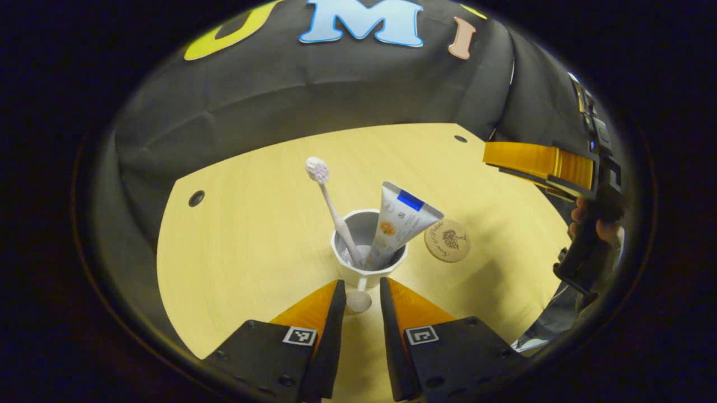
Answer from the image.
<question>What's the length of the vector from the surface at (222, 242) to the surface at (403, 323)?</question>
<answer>36.7 cm</answer>
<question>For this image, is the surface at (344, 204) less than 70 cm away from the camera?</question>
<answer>yep</answer>
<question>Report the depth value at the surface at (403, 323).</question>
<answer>7.6 cm</answer>
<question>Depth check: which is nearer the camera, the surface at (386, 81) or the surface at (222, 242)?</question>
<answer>the surface at (222, 242)</answer>
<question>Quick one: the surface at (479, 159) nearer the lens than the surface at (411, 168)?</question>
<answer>nope</answer>
